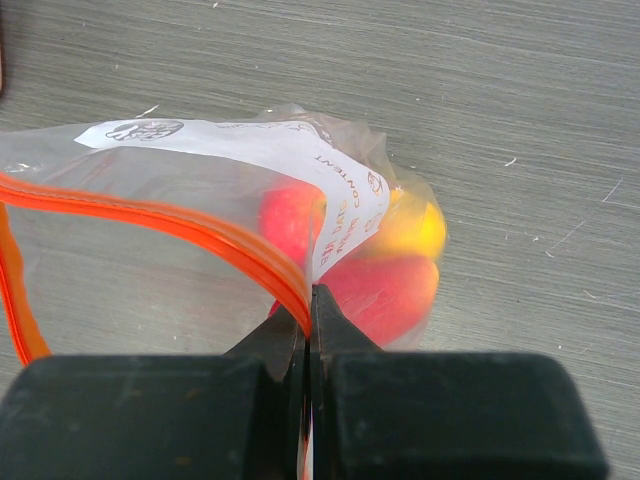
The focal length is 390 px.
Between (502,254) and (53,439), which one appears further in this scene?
(502,254)

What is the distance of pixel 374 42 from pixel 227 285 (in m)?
0.26

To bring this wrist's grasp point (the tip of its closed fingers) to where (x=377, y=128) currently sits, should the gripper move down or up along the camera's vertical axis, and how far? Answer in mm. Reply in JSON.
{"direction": "up", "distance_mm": 124}

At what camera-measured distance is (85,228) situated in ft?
1.19

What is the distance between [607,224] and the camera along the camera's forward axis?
1.125 ft

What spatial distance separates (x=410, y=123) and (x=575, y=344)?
0.792 feet

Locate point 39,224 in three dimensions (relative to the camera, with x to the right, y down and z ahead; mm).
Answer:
(-259, -19, 366)

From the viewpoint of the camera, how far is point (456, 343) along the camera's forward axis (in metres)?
0.34

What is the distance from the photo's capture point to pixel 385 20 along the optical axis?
0.37 m

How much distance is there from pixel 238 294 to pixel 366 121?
0.20 metres

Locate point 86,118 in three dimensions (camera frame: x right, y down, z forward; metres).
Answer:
(-0.218, -0.120, 0.371)

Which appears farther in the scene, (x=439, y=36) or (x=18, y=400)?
(x=439, y=36)

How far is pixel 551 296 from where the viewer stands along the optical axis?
13.40 inches

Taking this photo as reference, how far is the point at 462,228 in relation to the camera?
1.142 ft

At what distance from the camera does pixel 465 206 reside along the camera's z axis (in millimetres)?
350

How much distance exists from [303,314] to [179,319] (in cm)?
27.6

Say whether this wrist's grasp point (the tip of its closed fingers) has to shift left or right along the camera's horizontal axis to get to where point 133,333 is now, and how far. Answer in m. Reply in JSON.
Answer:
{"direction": "left", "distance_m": 0.162}

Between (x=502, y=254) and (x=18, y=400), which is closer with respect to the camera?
(x=18, y=400)

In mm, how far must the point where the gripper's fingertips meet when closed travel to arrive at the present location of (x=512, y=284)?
262

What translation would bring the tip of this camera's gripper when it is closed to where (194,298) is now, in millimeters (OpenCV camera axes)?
(-106, 31, 204)

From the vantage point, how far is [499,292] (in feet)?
1.12

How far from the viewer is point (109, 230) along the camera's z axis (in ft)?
1.19

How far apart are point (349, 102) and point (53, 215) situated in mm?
297

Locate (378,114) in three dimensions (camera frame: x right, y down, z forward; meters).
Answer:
(0.059, -0.119, 0.359)

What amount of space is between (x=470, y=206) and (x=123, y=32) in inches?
14.48
